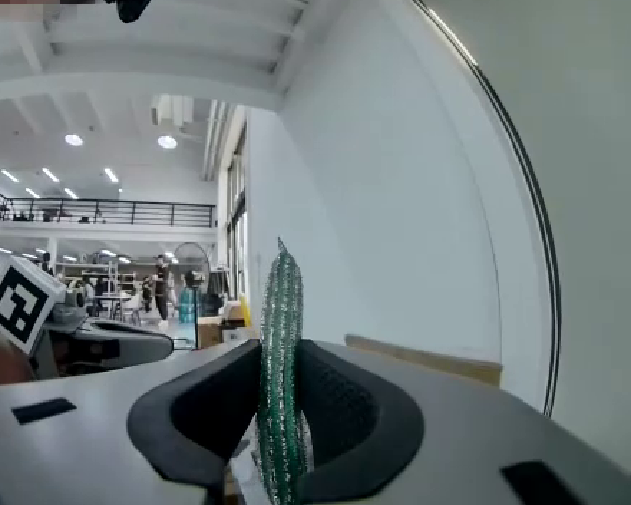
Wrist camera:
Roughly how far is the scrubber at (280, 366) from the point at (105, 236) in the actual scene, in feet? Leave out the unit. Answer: 23
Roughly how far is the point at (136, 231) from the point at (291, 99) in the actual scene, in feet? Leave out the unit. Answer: 19
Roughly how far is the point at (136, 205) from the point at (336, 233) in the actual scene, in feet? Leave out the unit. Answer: 21
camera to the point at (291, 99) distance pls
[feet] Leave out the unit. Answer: 5
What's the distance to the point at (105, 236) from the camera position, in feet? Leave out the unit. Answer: 14
